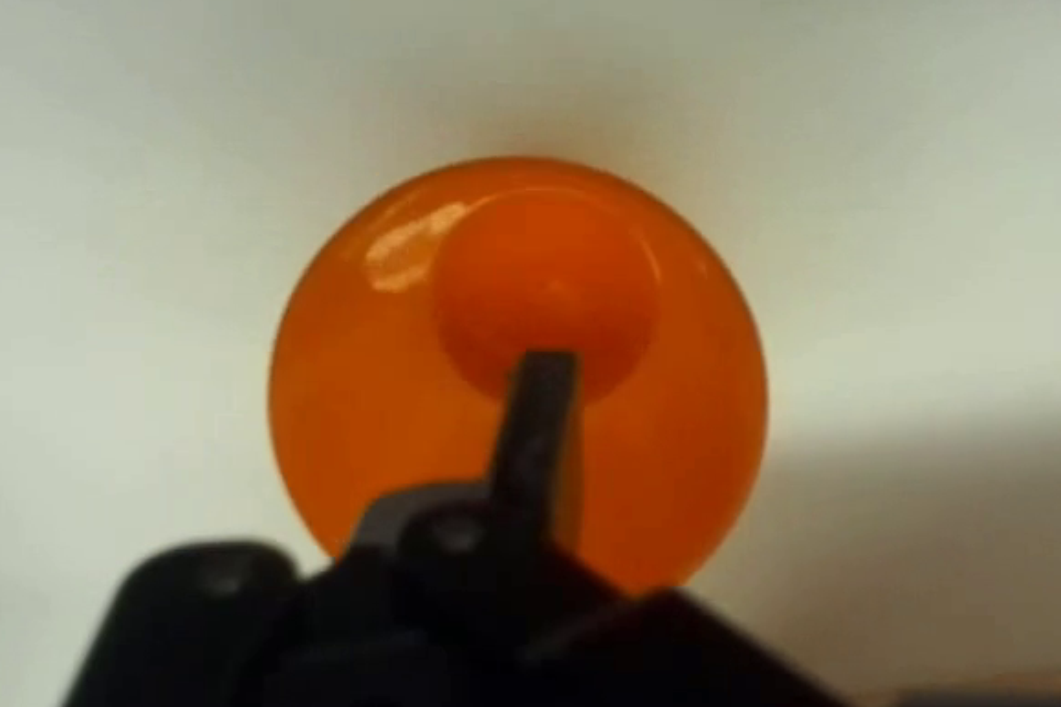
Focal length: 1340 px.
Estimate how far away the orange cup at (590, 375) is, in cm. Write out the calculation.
Physical span ~ 7.6 cm
Opposite edges: (277, 336), (766, 397)
Span in pixels = sqrt((766 - 277)**2 + (397 - 336)**2) = 493 px
Depth = focal length * physical span / span in pixels = 1340 * 7.6 / 493 = 20.7 cm
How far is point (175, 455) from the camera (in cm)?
29.1
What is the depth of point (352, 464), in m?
0.20
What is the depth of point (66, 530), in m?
0.29
